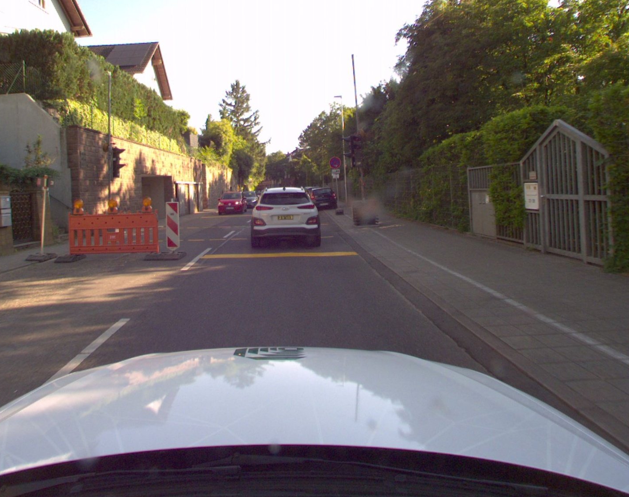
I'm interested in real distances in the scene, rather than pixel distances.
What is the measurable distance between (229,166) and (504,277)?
143ft

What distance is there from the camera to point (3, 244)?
10.2 metres

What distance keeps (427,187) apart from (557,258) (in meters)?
7.26

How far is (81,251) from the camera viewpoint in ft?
31.5

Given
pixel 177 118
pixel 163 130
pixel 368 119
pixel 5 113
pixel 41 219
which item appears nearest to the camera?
pixel 41 219

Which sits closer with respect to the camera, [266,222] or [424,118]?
[266,222]

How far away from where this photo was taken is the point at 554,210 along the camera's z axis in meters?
8.18

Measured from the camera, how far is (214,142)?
126 feet

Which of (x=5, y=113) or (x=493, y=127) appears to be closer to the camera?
(x=493, y=127)

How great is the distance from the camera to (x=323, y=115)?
5607cm

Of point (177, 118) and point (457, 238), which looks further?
point (177, 118)

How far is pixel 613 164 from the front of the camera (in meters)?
6.67

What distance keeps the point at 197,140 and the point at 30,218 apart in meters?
26.1

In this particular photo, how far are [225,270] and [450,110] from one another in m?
10.8

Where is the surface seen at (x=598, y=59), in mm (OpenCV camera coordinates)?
(6376, -4256, 10031)

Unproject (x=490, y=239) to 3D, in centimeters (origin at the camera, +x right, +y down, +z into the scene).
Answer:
(397, -26, 1049)

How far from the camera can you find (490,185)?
10.0 meters

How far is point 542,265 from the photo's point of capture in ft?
24.4

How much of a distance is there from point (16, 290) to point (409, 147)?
45.7 feet

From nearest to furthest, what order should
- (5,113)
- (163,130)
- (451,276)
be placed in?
(451,276) < (5,113) < (163,130)

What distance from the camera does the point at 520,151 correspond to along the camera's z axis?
29.1ft

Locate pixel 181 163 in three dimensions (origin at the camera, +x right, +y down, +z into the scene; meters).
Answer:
(-8.65, -5.37, 26.31)

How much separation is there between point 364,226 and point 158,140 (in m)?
15.5
